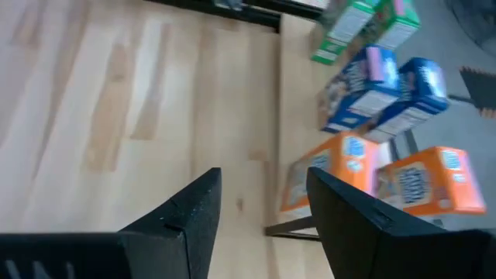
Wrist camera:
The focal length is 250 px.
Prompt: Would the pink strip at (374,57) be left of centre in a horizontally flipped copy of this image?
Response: Yes.

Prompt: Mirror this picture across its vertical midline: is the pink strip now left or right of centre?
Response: Left.

